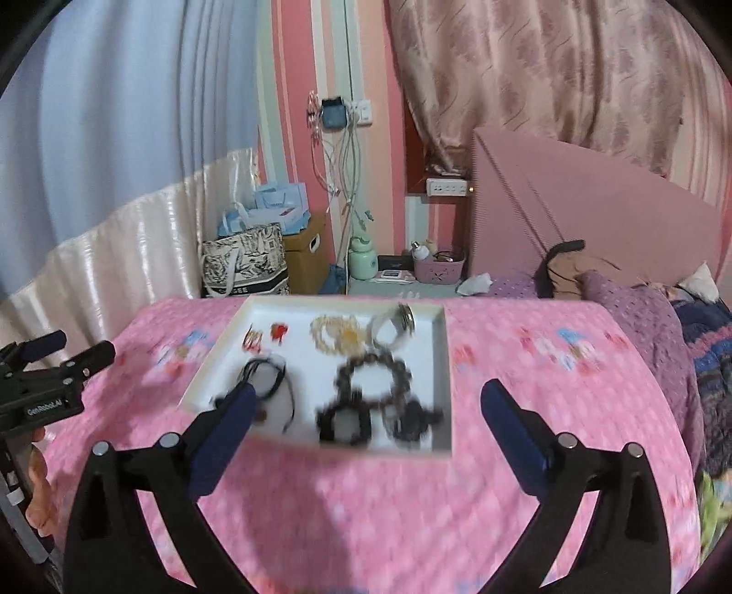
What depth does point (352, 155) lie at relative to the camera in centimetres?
91.8

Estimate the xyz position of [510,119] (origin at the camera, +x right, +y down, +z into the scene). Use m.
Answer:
(0.520, -0.654, 0.766)

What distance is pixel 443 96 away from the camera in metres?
0.735

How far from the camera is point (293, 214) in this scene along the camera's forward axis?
0.926 meters

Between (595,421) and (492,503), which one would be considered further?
(595,421)

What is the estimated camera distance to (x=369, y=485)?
0.244m

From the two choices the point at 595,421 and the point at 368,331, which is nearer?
the point at 595,421

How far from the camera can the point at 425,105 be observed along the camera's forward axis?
2.403 feet

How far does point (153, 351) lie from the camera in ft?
1.273

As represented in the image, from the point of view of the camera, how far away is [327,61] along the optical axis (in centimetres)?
71.1

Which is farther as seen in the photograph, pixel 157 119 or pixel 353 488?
pixel 157 119

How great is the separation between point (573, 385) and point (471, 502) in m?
0.212

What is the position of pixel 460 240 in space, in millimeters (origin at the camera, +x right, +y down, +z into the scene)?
(380, -240, 1081)

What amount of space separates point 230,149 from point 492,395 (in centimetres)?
108.6

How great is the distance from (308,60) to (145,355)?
3.323 ft

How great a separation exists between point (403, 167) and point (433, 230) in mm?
277

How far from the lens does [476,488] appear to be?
0.227m
